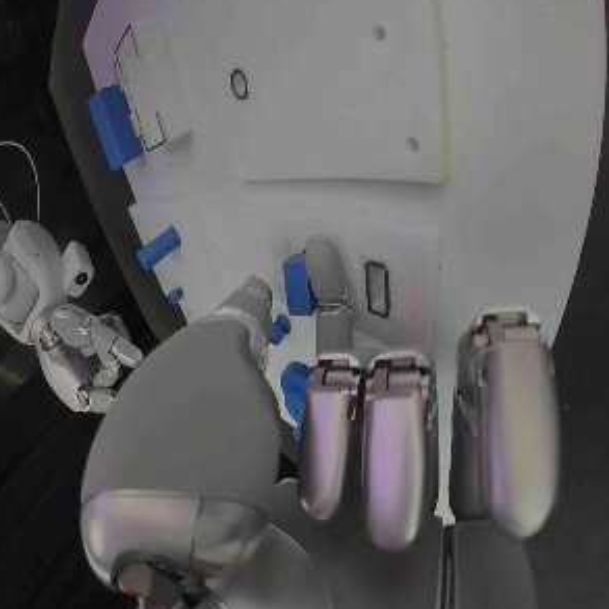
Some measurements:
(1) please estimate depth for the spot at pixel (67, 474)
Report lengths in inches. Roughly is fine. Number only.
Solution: 39
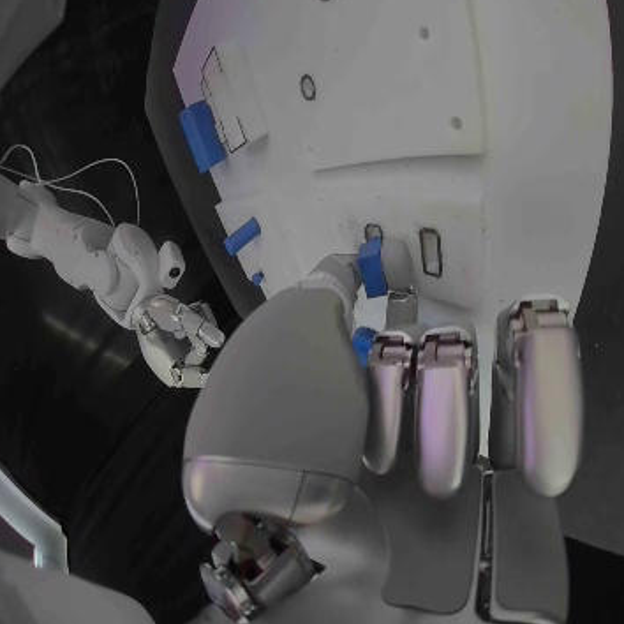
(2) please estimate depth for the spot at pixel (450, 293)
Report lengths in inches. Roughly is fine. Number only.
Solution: 5
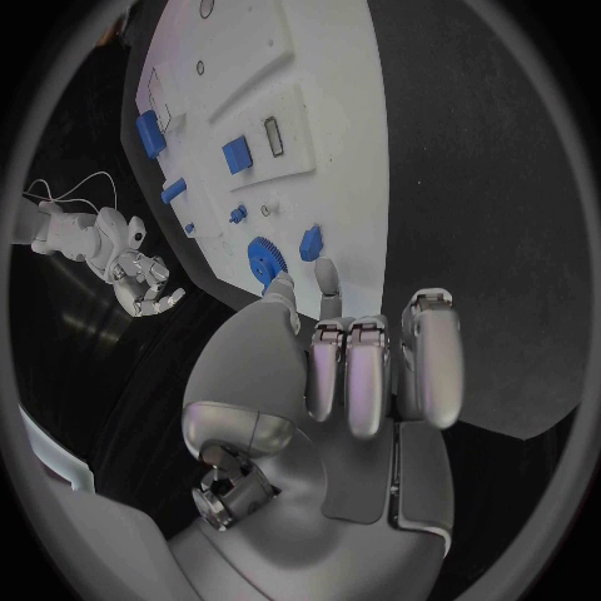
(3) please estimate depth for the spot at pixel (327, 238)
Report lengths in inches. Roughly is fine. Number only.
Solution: 6
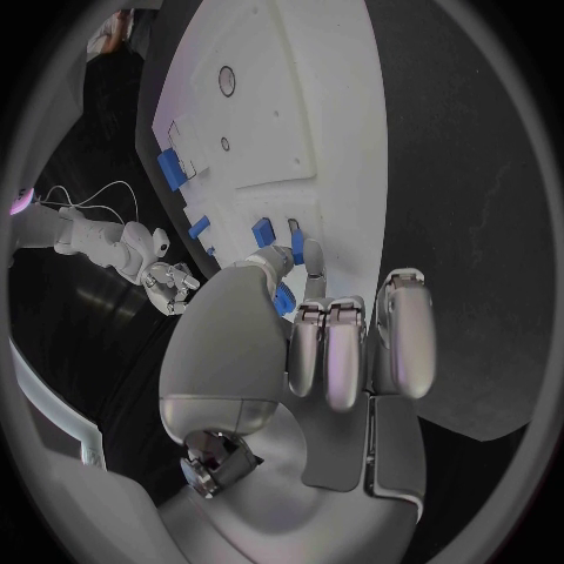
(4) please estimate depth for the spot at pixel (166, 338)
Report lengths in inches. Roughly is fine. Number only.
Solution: 47
